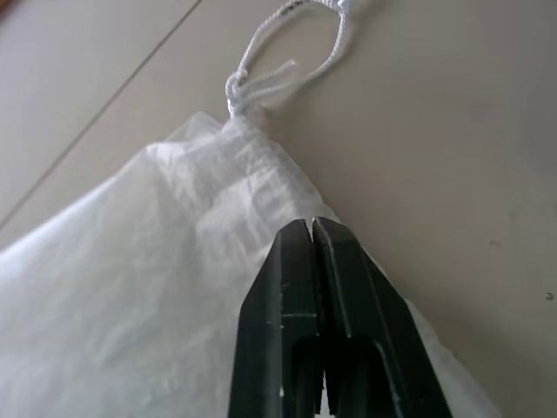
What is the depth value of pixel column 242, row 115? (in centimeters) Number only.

15.9

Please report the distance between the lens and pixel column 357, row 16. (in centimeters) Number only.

15.9

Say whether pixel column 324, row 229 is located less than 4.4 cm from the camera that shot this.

no

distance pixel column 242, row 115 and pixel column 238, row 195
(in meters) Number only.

0.048

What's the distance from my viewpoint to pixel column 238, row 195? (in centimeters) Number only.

13.1

